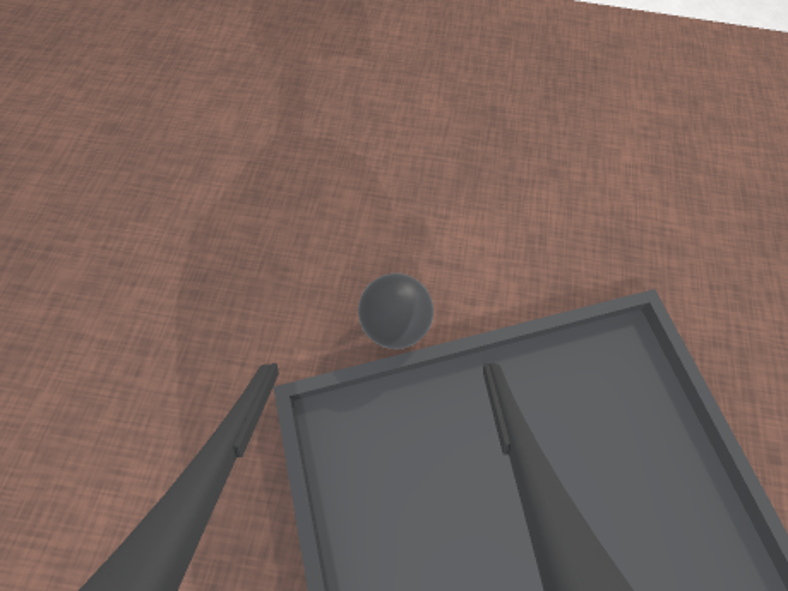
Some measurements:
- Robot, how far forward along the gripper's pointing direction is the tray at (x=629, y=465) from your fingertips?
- ~4.0 centimeters
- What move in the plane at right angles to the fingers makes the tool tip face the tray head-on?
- right 12.9 centimeters; down 9.6 centimeters
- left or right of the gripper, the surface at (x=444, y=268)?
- right
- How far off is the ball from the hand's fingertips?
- ~7.8 centimeters
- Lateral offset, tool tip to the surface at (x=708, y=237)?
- right 21.8 centimeters
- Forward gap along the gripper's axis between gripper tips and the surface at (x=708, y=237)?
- ~16.5 centimeters
